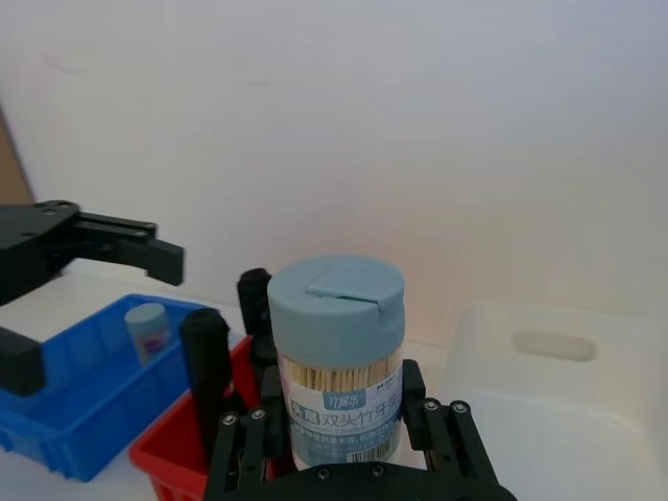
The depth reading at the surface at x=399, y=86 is 462 mm.
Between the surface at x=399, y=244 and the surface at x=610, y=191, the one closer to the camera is the surface at x=610, y=191.
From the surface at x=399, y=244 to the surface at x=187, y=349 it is 293 mm.
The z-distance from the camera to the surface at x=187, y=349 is 351 mm.
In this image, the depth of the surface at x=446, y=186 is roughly 480 mm.
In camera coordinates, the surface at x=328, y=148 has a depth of 526 mm.
